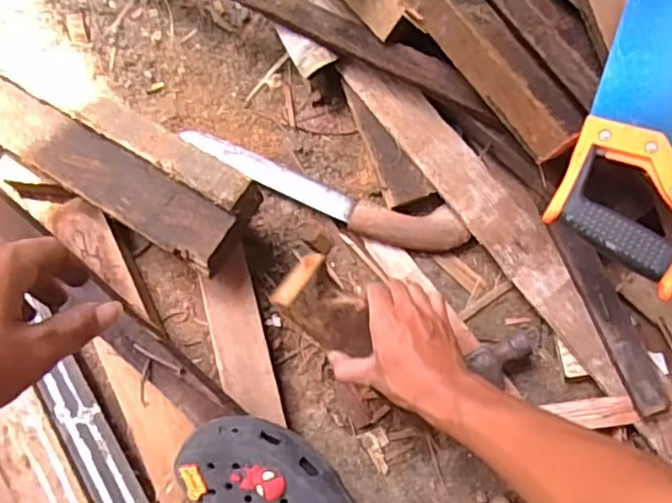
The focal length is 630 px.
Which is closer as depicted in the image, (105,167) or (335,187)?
(105,167)

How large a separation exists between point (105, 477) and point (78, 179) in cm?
30.4

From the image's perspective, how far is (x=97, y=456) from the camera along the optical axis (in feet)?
2.137

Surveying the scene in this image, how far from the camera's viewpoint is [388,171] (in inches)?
27.38

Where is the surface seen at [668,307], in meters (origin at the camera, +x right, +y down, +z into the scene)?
(0.342, 0.058, 0.654)

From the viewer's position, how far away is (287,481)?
20.40 inches

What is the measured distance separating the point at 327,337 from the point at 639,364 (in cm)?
30.9

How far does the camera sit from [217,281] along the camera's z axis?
2.210 feet

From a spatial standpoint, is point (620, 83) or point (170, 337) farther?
point (170, 337)

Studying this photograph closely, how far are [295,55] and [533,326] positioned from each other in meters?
0.392

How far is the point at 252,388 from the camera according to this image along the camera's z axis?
65.6 cm

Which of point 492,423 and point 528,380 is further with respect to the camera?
point 528,380

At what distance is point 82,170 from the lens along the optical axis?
63.9 cm

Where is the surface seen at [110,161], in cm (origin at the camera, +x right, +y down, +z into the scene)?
(-22.6, -9.0, 63.6)

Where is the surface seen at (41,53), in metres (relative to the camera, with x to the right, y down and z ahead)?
(-0.357, -0.240, 0.770)

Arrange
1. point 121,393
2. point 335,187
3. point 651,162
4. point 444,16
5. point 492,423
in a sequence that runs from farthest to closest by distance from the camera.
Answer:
point 335,187 → point 121,393 → point 444,16 → point 651,162 → point 492,423

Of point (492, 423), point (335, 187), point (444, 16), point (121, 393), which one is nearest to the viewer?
point (492, 423)

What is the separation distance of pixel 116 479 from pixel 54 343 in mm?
420

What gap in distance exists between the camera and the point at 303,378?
2.310 ft

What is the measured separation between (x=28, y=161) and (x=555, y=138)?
1.711 feet

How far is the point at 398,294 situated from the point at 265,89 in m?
0.324

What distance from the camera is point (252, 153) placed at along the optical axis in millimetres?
742

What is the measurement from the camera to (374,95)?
691 millimetres
